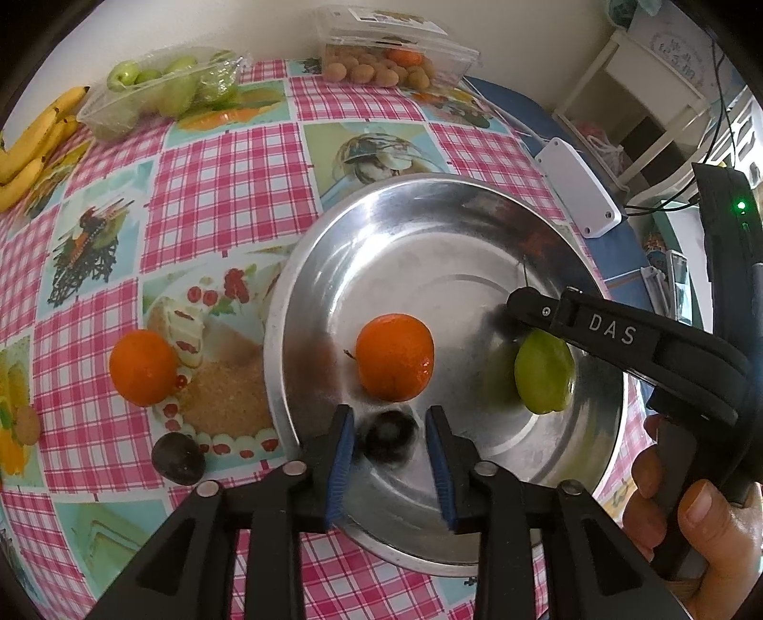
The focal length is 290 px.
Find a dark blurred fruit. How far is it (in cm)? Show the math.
Location: (386, 437)
Opposite edges: (381, 463), (396, 410)
Size in the image = √((396 - 381)² + (463 - 410)²) = 55 px
Physical size ≈ 2.8 cm
Distance = focal length · physical size / size in the image = 290 · 2.8 / 55 = 14.8 cm
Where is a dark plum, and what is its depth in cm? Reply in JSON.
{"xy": [179, 457], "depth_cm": 9.8}
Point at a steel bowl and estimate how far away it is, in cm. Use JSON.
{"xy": [334, 248], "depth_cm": 14.3}
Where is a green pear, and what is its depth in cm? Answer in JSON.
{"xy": [543, 375], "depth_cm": 14.5}
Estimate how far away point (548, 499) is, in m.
0.064
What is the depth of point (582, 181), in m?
0.225
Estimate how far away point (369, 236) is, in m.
0.160
